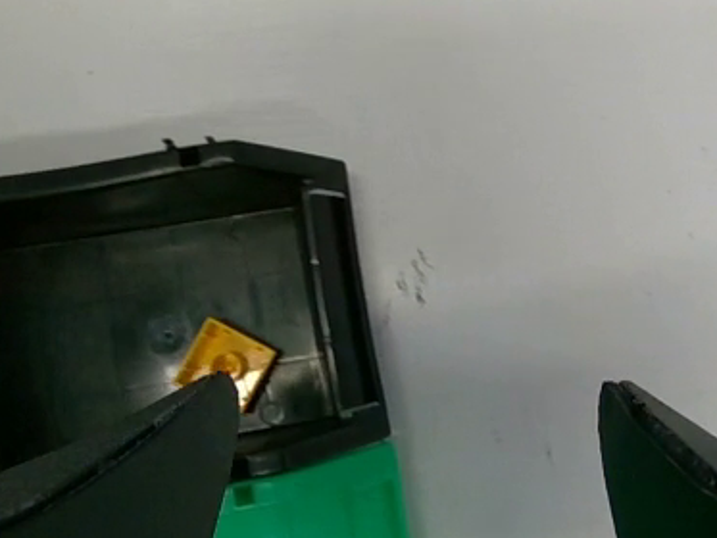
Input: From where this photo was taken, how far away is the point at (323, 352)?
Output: approximately 310 millimetres
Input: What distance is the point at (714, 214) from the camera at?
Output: approximately 356 millimetres
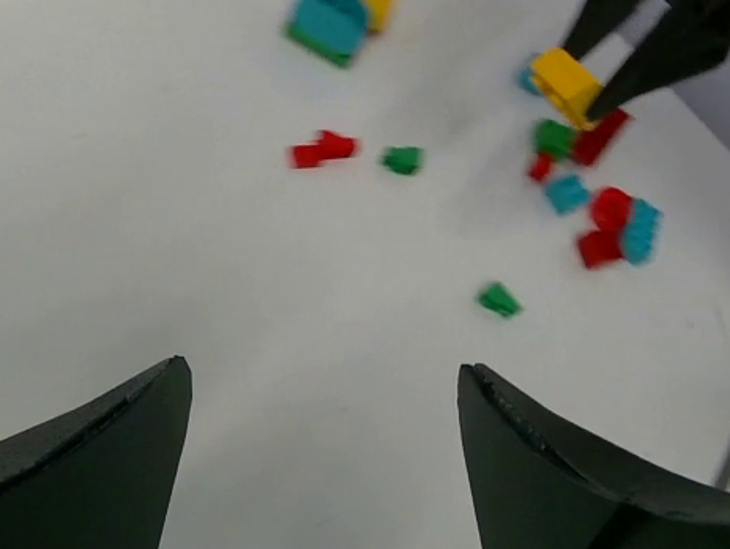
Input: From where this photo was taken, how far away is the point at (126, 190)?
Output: approximately 431 millimetres
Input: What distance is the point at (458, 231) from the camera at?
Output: approximately 536 millimetres
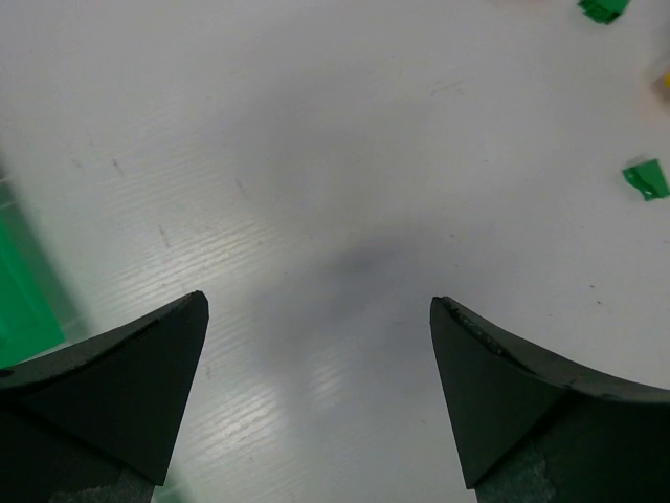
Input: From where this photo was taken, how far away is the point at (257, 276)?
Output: approximately 295 millimetres
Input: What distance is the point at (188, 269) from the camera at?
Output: approximately 290 millimetres
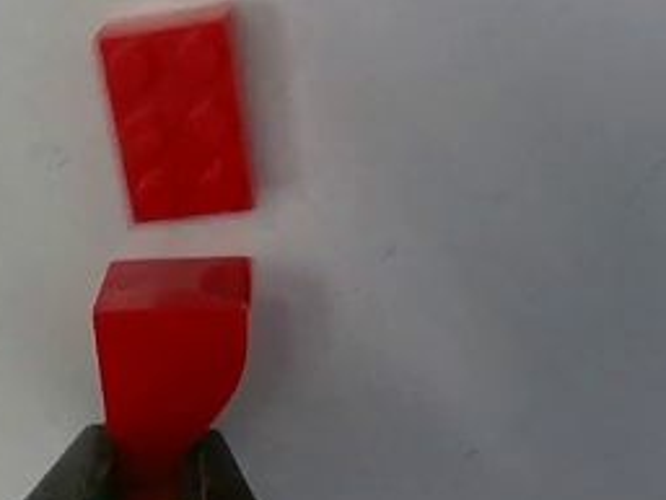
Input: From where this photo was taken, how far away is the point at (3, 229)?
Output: approximately 131 millimetres
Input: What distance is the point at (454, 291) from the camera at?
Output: approximately 137 millimetres
